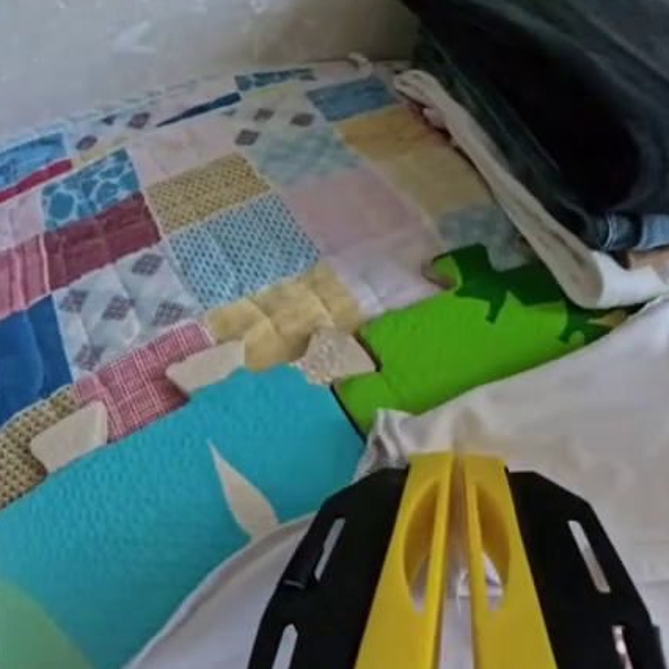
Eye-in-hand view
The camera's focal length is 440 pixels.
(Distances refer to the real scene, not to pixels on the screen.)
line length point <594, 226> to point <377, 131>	22.4 centimeters
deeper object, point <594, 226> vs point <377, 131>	point <377, 131>
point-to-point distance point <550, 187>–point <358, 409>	19.6 centimeters
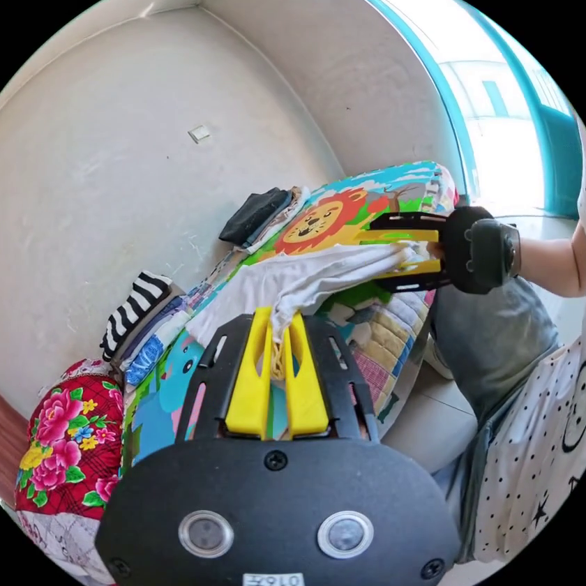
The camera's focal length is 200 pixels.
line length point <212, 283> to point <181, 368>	55.9 centimeters
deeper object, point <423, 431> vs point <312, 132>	point <312, 132>
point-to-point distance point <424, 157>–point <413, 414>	174.1 centimeters
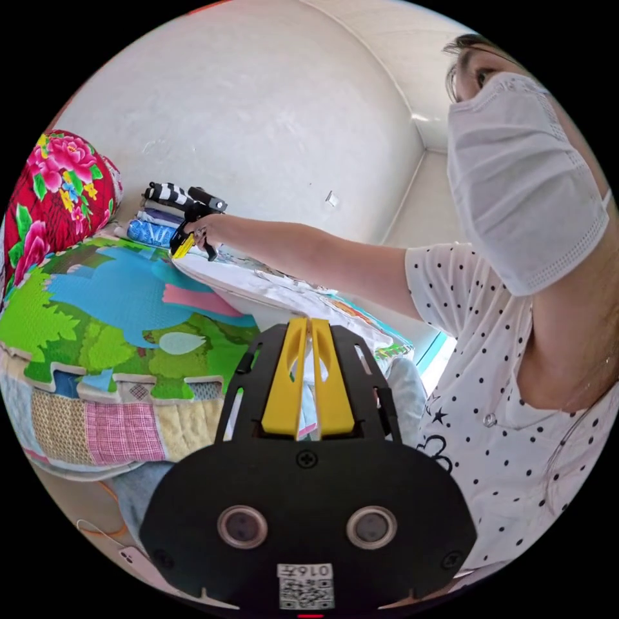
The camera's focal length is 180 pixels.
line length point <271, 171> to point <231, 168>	28.1 centimeters
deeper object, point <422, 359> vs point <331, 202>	point <422, 359>
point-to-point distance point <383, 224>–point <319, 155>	123.2 centimeters
